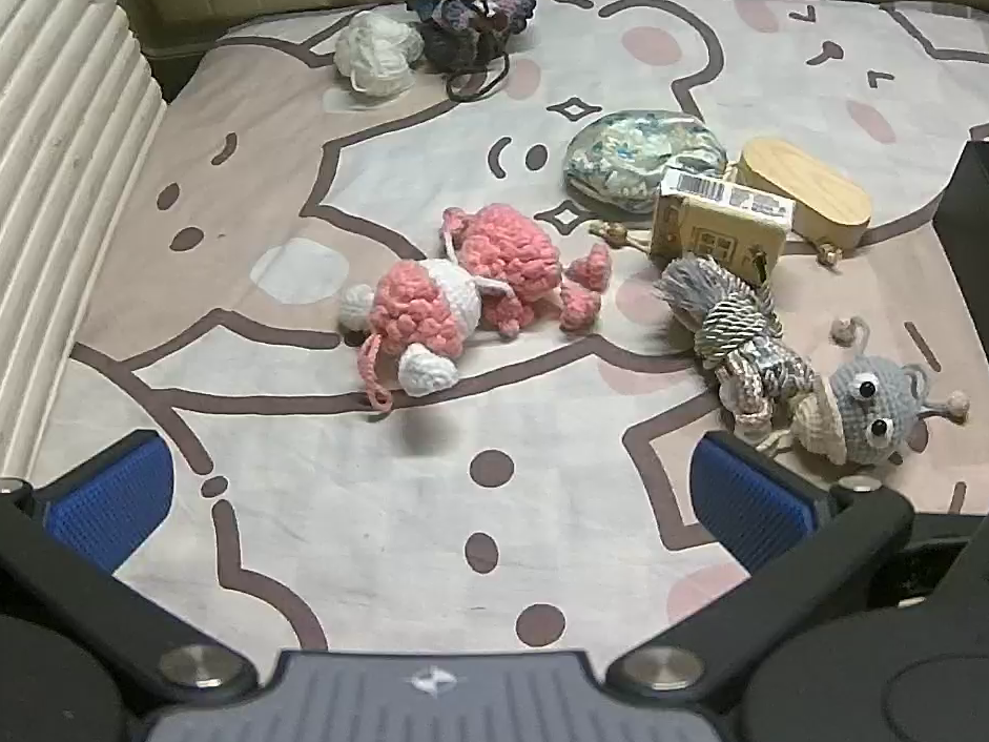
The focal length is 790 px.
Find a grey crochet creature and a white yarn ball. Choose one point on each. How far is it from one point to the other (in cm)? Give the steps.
Grey crochet creature: at (734, 321), depth ≈ 37.5 cm
White yarn ball: at (377, 49), depth ≈ 54.2 cm
Difference in the image plane ≈ 26.1 cm
Depth difference = 54.2 - 37.5 = 16.7 cm
Distance = √(difference in the image plane² + depth difference²) = √(26.1² + 16.7²) = 31.0 cm
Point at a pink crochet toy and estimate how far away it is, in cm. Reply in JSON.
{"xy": [424, 311], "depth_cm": 38.5}
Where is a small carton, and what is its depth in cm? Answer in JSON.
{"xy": [739, 225], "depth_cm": 39.5}
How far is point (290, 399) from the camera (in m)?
0.416
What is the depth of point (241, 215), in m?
0.514
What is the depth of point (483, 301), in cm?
42.2
